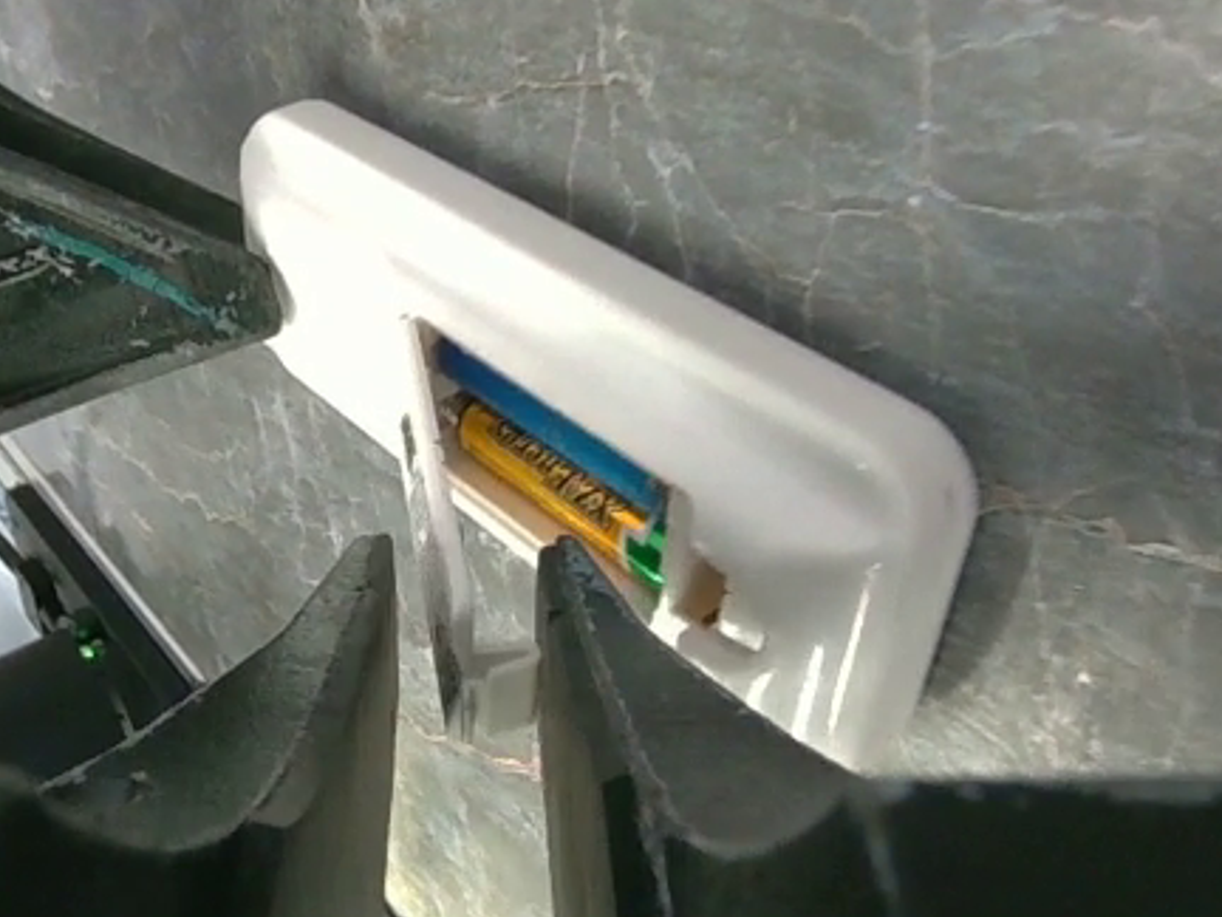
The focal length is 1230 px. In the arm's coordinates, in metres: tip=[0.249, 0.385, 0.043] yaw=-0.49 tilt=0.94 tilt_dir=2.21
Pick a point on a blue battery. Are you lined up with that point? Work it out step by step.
Blue battery: pixel (598, 459)
Spot straight below the gripper: (565, 510)
Offset right in the image ≈ 0.004 m
Offset up in the image ≈ 0.009 m
Image right, in the arm's axes = (cos(yaw), sin(yaw)) = (cos(-0.49), sin(-0.49)) = (0.882, -0.471)
Image up, in the arm's axes = (-sin(yaw), cos(yaw)) = (0.471, 0.882)
Move = offset right × image right + offset up × image up = 0.004 × (0.882, -0.471) + 0.009 × (0.471, 0.882) = (0.008, 0.006) m
Target = tip + move = (0.249, 0.385) + (0.008, 0.006) = (0.257, 0.391) m
Distance to move = √(0.008² + 0.006²) = 0.010 m
Lined up (within 0.02 m)? 0.010 < 0.02, so yes
